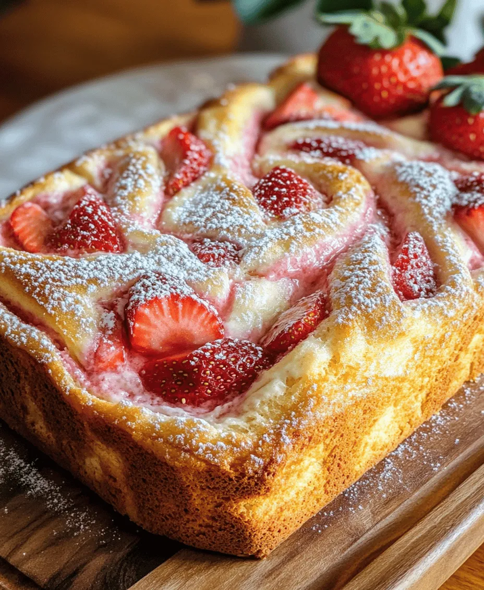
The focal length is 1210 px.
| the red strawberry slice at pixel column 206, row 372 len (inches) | 1.3 |
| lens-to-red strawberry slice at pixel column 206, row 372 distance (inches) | 12.5 |
